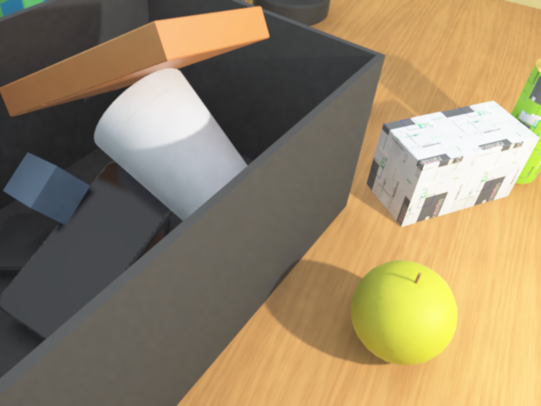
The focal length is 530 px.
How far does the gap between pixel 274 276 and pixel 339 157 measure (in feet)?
0.373

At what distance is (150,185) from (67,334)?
0.179 meters

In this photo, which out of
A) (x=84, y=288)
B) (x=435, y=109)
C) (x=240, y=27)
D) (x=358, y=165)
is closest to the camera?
(x=240, y=27)

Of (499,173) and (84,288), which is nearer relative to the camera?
(84,288)

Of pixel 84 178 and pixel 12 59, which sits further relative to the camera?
pixel 84 178

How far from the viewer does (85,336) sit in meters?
0.237

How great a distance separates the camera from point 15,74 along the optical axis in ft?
1.464

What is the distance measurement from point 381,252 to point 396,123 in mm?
126

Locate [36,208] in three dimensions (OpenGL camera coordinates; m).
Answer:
(-0.175, -0.004, -0.399)

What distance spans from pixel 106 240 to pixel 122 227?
0.053ft

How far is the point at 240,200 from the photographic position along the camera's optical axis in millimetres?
314

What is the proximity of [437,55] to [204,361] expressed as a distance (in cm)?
61.1

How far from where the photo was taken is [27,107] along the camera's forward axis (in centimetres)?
39.8

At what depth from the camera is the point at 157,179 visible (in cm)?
38.2

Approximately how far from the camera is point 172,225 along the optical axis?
0.501 metres

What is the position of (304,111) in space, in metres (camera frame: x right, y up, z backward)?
(0.032, 0.086, -0.501)

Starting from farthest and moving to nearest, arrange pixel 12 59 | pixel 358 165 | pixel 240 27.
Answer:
pixel 358 165 > pixel 12 59 > pixel 240 27

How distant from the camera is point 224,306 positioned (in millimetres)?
372

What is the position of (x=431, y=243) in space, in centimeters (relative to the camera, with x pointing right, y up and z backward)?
(15.6, -4.0, -51.8)

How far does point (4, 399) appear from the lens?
20.8 cm

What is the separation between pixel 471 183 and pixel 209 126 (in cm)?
28.4

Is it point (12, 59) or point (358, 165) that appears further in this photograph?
point (358, 165)

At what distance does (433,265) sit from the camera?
49.8 centimetres
